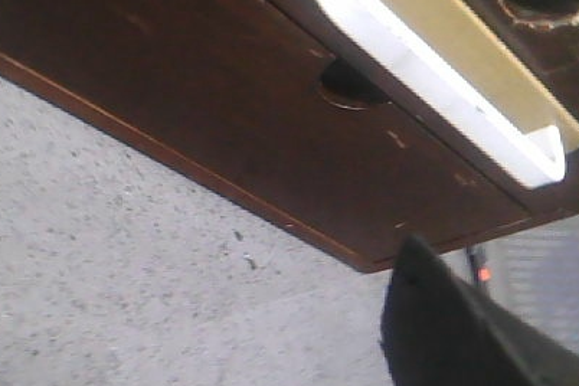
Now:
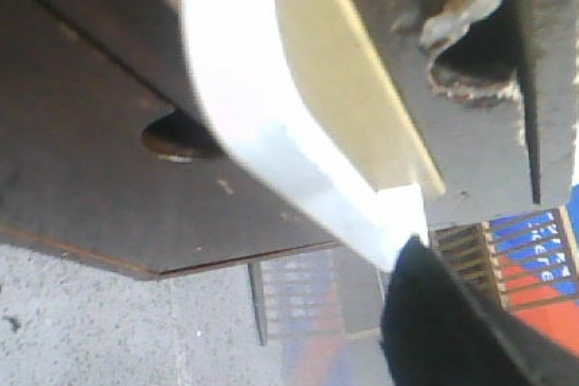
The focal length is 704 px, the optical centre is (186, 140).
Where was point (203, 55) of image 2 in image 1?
out of view
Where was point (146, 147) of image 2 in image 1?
[324, 95]
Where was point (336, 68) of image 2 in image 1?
[424, 3]
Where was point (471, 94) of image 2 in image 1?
[550, 24]
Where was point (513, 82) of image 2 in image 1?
out of view
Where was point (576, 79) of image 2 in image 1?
out of view
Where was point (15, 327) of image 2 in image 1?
[253, 267]
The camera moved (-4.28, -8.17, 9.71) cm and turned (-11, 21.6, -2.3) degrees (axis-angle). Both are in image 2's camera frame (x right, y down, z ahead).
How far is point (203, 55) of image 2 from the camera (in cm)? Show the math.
Same point in image 1: out of view, so can't triangulate
Depth by eye ≈ 11.2 cm
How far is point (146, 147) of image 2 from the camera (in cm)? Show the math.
Same point in image 1: (324, 95)
Lens distortion: small
Without the rotation = (324, 95) rotated by (11, -21.6, 2.3) degrees = (59, -45)
Parallax in y = -45 - 147 = -192 px
Pixels from centre = -45 - 140 = -185 px
Depth = (focal length · move down - pixels from centre · move ahead) / parallax = (704 · (-8.17) - (-185) · 9.71) / (-192) = (-5751.68 - (-1796.35)) / (-192) = -3955.33 / (-192) = 20.6 cm
